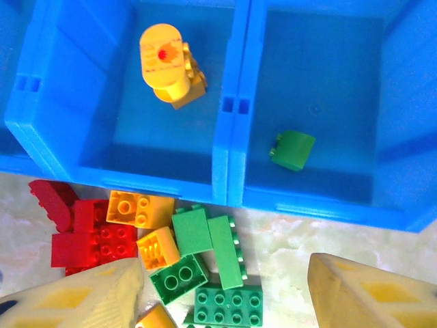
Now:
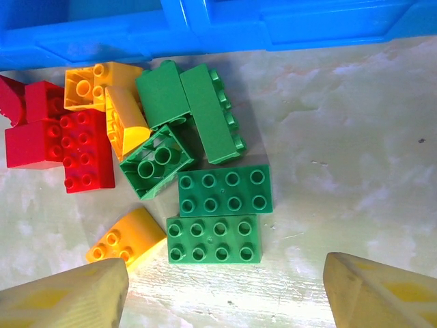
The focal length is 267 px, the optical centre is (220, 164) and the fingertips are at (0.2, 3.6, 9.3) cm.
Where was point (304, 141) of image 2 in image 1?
[287, 271]
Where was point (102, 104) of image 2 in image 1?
[141, 227]
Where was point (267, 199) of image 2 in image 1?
[260, 318]
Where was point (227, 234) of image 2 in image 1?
out of view
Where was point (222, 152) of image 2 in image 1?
[232, 282]
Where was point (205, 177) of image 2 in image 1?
[217, 296]
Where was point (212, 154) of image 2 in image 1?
[226, 284]
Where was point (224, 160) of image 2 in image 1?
[233, 288]
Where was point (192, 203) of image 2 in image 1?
[206, 314]
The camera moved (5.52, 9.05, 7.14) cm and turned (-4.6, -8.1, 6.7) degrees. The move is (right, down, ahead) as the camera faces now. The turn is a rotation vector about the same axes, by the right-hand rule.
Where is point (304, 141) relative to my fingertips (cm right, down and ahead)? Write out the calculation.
Same point in image 1: (287, 271)
Lens distortion: small
Corrected for the turn = (287, 271) rotated by (4.6, 8.1, -6.7) degrees = (338, 241)
Shift in y = 241 - 141 = 100 px
Pixels from centre = 241 - 164 = 77 px
Depth = (focal length * move down - pixels from centre * move ahead) / shift = (267 * 9.05 - 77 * 7.14) / 100 = (2416.35 - 549.78) / 100 = 1866.57 / 100 = 18.7 cm
Right of the camera = (x - centre x) * depth / focal length = (304 - 220) * 18.7 / 267 = 5.9 cm
Down from the camera = (y - centre y) * depth / focal length = (141 - 164) * 18.7 / 267 = -1.6 cm
From the fingertips = (right, down, depth) - fingertips = (5.9, -1.6, 18.7) - (0.2, 3.6, 9.3) = (5.7, -5.2, 9.4) cm
Is that point where the fingertips would close? no
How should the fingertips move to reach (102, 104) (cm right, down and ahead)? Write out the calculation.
Same point in image 1: (141, 227)
Lens distortion: small
Corrected for the turn = (141, 227) rotated by (4.6, 8.1, -6.7) degrees = (188, 209)
Shift in y = 209 - 104 = 105 px
Pixels from centre = 209 - 164 = 45 px
Depth = (focal length * move down - pixels from centre * move ahead) / shift = (267 * 9.05 - 45 * 7.14) / 105 = (2416.35 - 321.3) / 105 = 2095.05 / 105 = 20.0 cm
Right of the camera = (x - centre x) * depth / focal length = (102 - 220) * 20.0 / 267 = -8.8 cm
Down from the camera = (y - centre y) * depth / focal length = (104 - 164) * 20.0 / 267 = -4.5 cm
From the fingertips = (right, down, depth) - fingertips = (-8.8, -4.5, 20.0) - (0.2, 3.6, 9.3) = (-9.0, -8.1, 10.7) cm
Is that point where the fingertips would close? no
